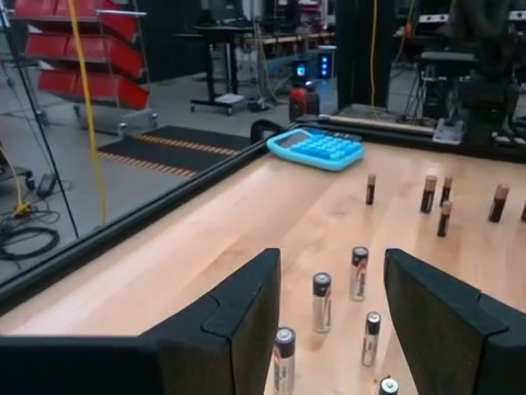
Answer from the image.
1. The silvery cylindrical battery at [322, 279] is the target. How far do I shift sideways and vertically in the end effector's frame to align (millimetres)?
right by 1 / down by 92
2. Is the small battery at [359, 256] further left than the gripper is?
No.
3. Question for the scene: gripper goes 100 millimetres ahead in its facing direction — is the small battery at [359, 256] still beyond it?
Yes.
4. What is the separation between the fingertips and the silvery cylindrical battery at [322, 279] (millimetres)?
164
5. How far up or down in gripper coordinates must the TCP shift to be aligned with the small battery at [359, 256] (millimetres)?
down by 91
